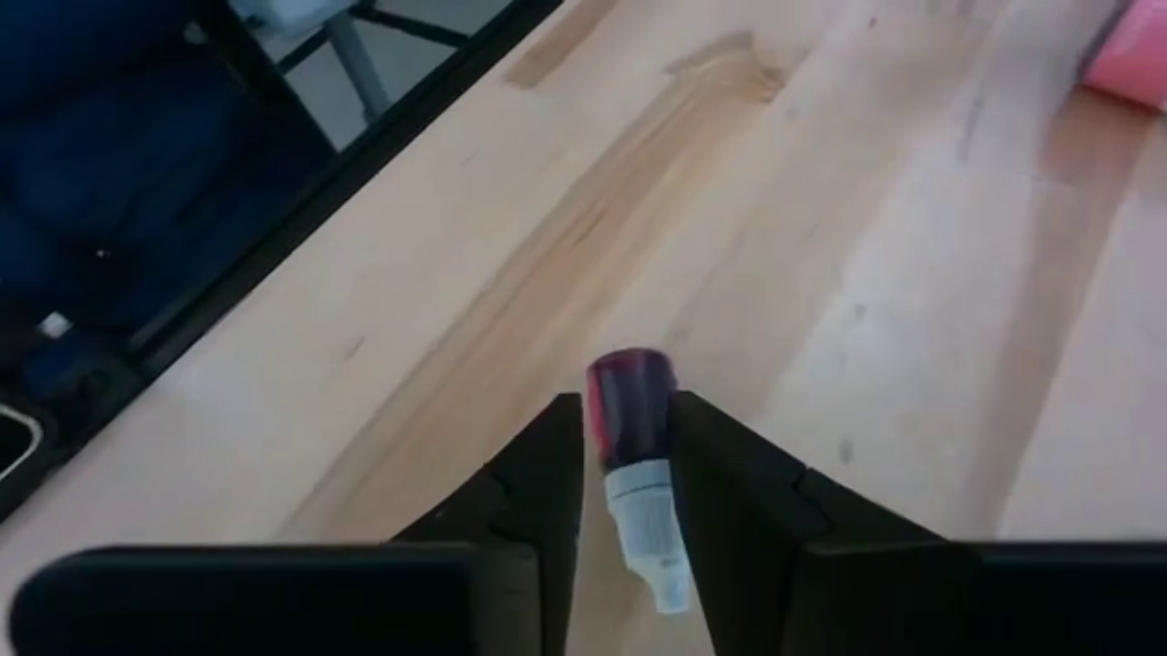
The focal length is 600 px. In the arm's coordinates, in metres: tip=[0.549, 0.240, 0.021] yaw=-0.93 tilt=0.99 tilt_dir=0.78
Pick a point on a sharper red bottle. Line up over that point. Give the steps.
Sharper red bottle: at (633, 438)
Going straight down, the gripper lands at: (639, 436)
Error right in the image ≈ -0.001 m
Error up in the image ≈ 0.000 m
Image right, in the arm's axes = (cos(yaw), sin(yaw)) = (cos(-0.93), sin(-0.93)) = (0.598, -0.802)
Image up, in the arm's axes = (-sin(yaw), cos(yaw)) = (0.802, 0.598)
Move = error right × image right + error up × image up = -0.001 × (0.598, -0.802) + 0.000 × (0.802, 0.598) = (-0.001, 0.001) m
Goal = tip + move = (0.549, 0.240) + (-0.001, 0.001) = (0.548, 0.241) m
Length of the move = √((-0.001)² + 0.001²) = 0.001 m
Lined up already (within 0.02 m)? 0.001 < 0.02, so yes
